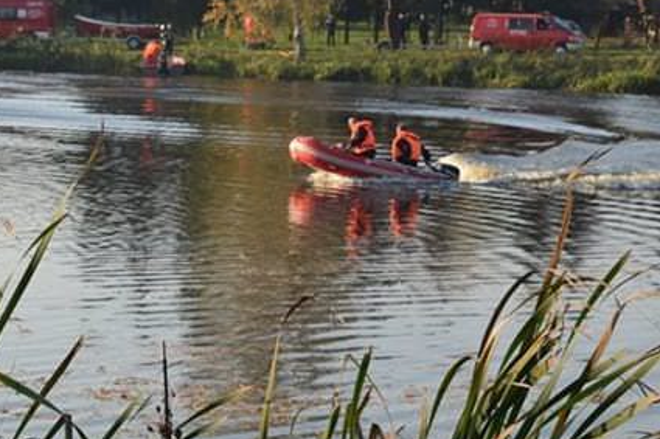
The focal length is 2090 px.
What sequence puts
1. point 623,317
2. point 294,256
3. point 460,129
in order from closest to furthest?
point 623,317, point 294,256, point 460,129

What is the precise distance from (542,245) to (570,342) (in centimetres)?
1865

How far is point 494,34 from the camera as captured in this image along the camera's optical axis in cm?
7387

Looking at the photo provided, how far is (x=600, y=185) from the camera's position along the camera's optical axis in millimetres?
33756

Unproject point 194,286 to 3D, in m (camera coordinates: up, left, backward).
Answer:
(-0.66, 1.33, -20.57)

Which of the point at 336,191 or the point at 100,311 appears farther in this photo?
the point at 336,191

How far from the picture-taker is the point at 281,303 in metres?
19.6

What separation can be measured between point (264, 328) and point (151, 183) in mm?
14443

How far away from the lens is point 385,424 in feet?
44.7

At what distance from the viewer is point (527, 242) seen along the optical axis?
83.9ft

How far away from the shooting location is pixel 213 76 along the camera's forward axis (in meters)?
69.1

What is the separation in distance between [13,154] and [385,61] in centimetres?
3264

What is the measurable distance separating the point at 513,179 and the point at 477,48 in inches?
1595

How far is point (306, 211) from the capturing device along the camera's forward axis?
1128 inches

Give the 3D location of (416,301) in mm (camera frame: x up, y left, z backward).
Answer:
(-776, -820, -19851)

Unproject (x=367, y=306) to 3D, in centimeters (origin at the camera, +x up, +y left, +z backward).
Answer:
(-80, -34, -1944)

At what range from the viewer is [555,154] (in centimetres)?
3992

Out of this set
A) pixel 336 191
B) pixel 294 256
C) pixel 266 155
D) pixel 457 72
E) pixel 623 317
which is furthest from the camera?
pixel 457 72

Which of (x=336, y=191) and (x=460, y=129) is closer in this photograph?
(x=336, y=191)

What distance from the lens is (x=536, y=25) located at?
73797mm

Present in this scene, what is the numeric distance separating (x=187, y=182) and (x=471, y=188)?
4.46m

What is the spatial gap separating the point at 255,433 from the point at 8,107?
1501 inches

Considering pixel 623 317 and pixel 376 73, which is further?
pixel 376 73
